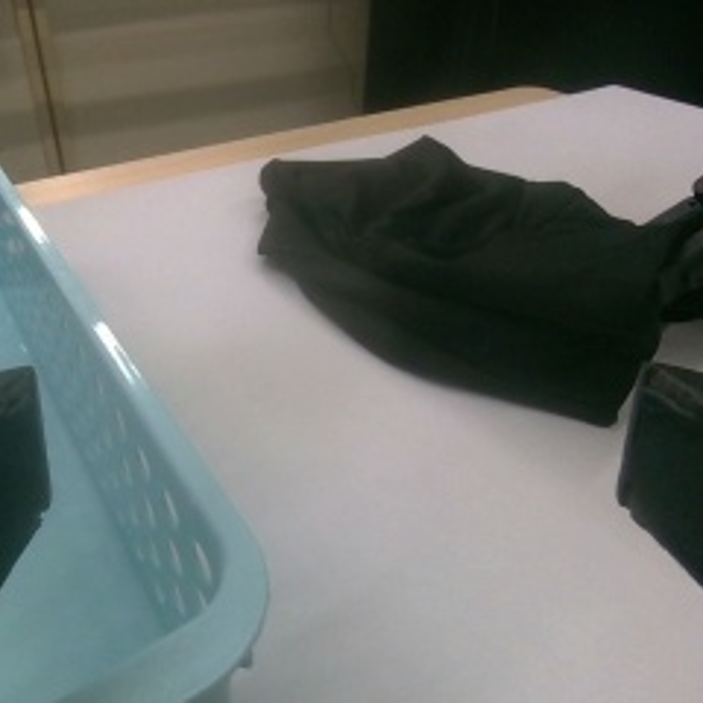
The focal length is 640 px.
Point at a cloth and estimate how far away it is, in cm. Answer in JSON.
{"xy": [470, 268], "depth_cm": 28.4}
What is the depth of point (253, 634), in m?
0.097
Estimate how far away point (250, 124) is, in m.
1.722
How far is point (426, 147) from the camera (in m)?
0.391
